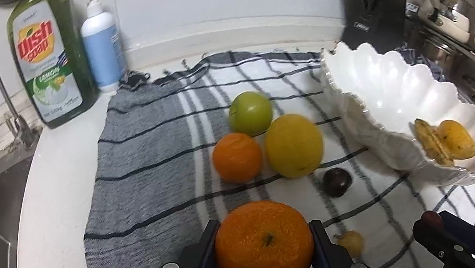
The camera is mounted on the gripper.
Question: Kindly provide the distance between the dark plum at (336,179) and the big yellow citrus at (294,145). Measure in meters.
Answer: ~0.052 m.

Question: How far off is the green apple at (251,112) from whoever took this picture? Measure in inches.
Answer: ~8.8 in.

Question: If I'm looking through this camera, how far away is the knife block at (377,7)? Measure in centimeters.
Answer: ~37.3 cm.

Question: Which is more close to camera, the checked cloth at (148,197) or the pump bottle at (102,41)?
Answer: The checked cloth.

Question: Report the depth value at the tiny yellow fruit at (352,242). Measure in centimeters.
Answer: ~16.1 cm.

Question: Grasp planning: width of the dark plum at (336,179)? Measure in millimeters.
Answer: ~25 mm.

